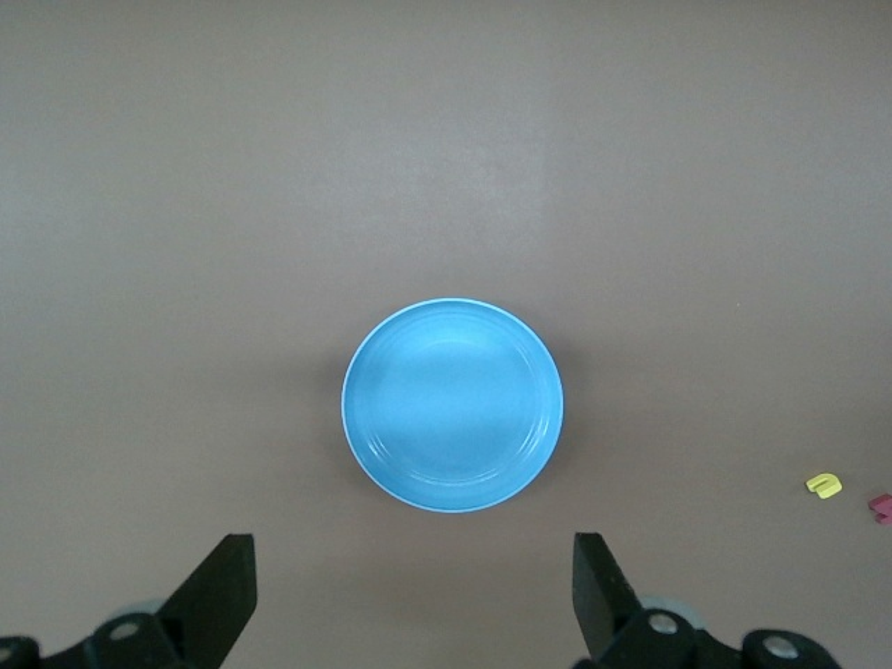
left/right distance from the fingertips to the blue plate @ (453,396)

That's 13 millimetres to the right.

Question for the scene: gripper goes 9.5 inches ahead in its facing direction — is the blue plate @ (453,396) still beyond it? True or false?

True.

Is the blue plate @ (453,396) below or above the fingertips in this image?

In the image, the blue plate @ (453,396) is above the fingertips.

